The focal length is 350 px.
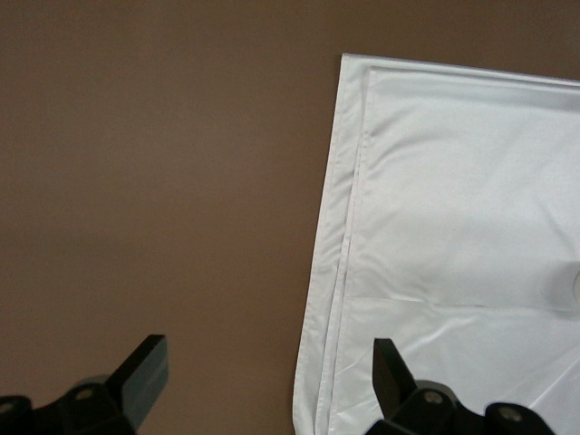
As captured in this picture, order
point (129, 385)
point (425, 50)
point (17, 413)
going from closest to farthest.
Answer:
point (17, 413)
point (129, 385)
point (425, 50)

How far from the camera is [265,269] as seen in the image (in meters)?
0.57

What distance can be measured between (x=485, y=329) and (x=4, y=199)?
2.653ft

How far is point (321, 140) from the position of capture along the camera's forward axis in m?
0.54

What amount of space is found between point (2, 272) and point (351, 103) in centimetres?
63.0

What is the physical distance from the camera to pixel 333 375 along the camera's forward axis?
58.2 centimetres

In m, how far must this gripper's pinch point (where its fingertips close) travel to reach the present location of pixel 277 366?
0.46

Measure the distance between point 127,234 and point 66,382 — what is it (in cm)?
28.5

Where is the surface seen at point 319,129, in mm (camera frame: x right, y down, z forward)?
(41, -142, 541)

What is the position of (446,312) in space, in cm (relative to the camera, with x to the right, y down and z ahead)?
(24.9, 14.7, 56.7)

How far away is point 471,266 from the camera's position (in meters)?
0.56

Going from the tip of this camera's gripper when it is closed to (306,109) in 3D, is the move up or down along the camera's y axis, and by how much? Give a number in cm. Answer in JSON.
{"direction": "up", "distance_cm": 23.4}

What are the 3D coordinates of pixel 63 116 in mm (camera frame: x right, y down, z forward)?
(-360, -165, 547)

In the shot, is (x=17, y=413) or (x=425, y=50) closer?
(x=17, y=413)

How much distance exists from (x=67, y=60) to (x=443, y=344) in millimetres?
748

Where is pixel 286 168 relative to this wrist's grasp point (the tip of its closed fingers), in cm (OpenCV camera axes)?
(0.1, -14.5, 38.5)

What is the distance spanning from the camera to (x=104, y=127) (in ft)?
1.80

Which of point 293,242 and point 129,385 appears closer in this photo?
point 129,385

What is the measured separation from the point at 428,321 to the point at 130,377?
0.54m

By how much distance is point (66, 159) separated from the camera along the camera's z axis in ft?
1.82

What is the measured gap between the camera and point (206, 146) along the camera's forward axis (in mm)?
549

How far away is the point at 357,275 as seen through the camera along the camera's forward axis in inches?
22.18

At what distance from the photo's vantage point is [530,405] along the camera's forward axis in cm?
58.2

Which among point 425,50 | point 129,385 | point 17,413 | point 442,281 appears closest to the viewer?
point 17,413

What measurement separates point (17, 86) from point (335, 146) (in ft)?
1.65

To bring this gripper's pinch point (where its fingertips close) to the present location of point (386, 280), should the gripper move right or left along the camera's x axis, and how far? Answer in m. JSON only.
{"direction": "right", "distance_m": 0.161}
